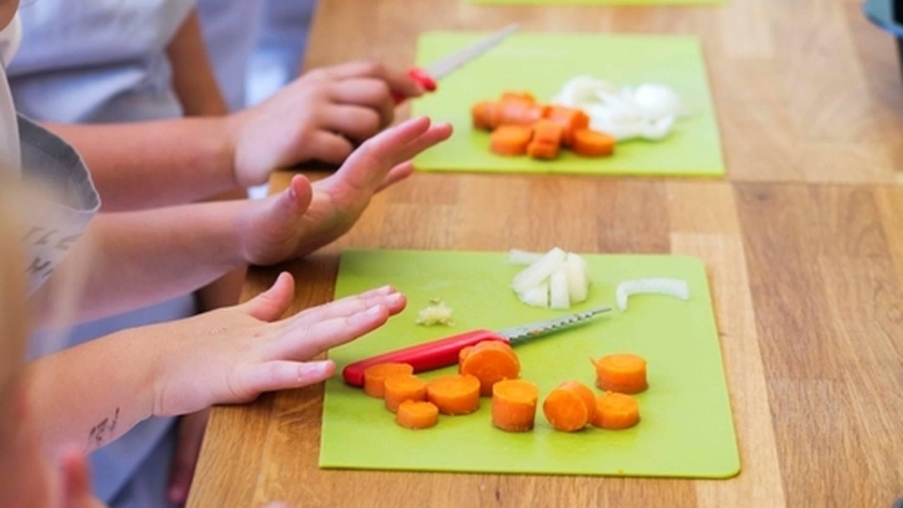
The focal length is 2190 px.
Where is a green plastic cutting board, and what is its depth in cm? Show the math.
Pixel: (547, 362)
Endpoints: (330, 355), (724, 384)
Size in pixels = sqrt((724 - 330)^2 + (384 - 355)^2) = 395 px
Real size: about 28.5 cm
Depth = focal length * real size / size in pixels = 2190 * 28.5 / 395 = 158.0 cm
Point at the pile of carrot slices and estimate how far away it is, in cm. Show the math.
Pixel: (510, 392)
Endpoints: (364, 390), (643, 390)
Size in pixels = 643 - 364 = 279 px
Real size: about 19.6 cm
Depth = focal length * real size / size in pixels = 2190 * 19.6 / 279 = 153.8 cm
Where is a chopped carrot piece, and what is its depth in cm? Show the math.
Pixel: (454, 394)
Endpoints: (426, 392), (479, 396)
Size in pixels = sqrt((479 - 426)^2 + (396 - 392)^2) = 53 px
Real size: about 3.7 cm
Depth = focal length * real size / size in pixels = 2190 * 3.7 / 53 = 152.9 cm
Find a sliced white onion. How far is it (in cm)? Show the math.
Pixel: (651, 288)
Endpoints: (615, 292), (688, 286)
Size in pixels = sqrt((688 - 615)^2 + (292 - 286)^2) = 73 px
Real size: about 5.7 cm
Depth = focal length * real size / size in pixels = 2190 * 5.7 / 73 = 171.0 cm
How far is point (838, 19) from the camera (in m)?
2.249
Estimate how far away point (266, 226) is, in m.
1.728
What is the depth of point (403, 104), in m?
2.060
